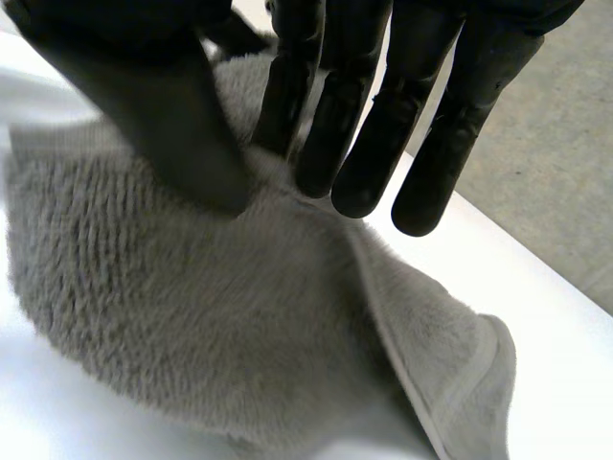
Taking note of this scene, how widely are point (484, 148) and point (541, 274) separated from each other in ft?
0.937

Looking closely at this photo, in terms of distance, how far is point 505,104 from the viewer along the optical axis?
732 millimetres

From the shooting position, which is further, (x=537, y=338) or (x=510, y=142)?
(x=510, y=142)

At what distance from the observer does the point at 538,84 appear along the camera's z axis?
683 millimetres

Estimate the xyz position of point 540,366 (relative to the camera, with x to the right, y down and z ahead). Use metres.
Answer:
(0.255, 0.150, 0.401)

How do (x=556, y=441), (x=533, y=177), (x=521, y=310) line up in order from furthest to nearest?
(x=533, y=177)
(x=521, y=310)
(x=556, y=441)

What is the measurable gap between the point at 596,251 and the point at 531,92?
0.307 m

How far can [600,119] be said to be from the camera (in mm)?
606

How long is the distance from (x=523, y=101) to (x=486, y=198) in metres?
0.193

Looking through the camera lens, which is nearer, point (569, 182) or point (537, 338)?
point (537, 338)

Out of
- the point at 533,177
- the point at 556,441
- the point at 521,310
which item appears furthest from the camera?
the point at 533,177

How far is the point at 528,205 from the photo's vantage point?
688 millimetres

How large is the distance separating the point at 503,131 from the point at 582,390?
502 millimetres

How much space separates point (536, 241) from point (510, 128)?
0.223 m

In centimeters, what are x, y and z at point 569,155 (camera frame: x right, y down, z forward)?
(45.5, -12.2, 63.9)

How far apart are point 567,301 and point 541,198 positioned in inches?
7.83

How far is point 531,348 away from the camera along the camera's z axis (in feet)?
1.389

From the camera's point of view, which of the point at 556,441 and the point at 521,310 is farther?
the point at 521,310

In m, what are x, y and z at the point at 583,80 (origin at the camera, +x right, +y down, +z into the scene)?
(0.470, -0.244, 0.626)

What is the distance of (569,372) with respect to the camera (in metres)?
0.414

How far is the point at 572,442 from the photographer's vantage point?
33.0 centimetres

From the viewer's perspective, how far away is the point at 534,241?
2.217ft

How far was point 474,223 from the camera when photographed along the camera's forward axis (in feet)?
2.205
